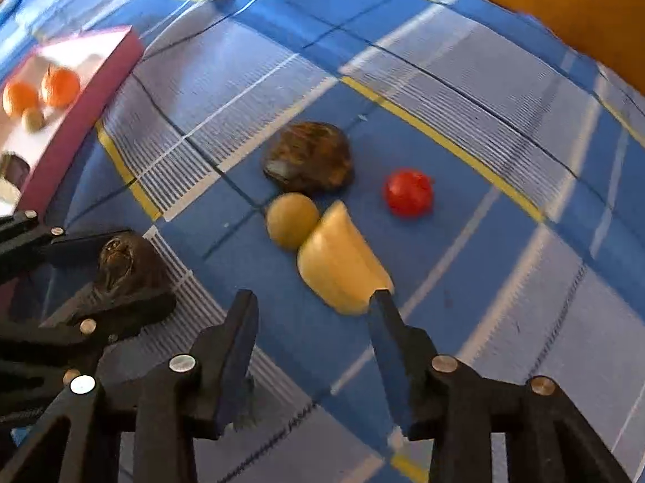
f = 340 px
If I'm looking through this camera, how far away is the red fruit at [407, 189]?
Answer: 17.0 cm
Grasp planning: width of the red fruit at [407, 189]?
Answer: 2.6 cm
Hey, how wide's the dark brown fruit at [308, 159]?
Answer: 4.8 cm
Need to know the nearer one: the yellow fruit wedge at [340, 266] or the dark brown fruit at [308, 159].
Answer: The yellow fruit wedge
Next, the distance between the yellow fruit wedge at [340, 266] and the dark brown fruit at [308, 159].
Answer: 6.1 cm
